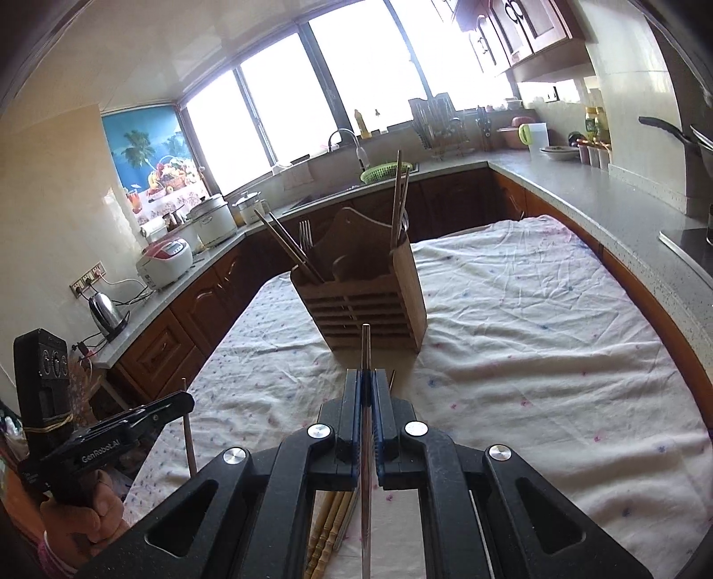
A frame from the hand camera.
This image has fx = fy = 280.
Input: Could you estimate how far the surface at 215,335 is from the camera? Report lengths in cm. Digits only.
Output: 124.4
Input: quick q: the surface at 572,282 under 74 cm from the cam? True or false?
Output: True
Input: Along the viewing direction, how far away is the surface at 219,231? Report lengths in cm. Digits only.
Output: 153.3
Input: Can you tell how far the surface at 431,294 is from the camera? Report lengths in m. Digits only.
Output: 0.445
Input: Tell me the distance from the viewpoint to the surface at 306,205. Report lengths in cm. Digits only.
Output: 143.2
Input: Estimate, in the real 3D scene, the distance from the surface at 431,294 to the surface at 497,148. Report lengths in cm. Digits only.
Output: 143.2
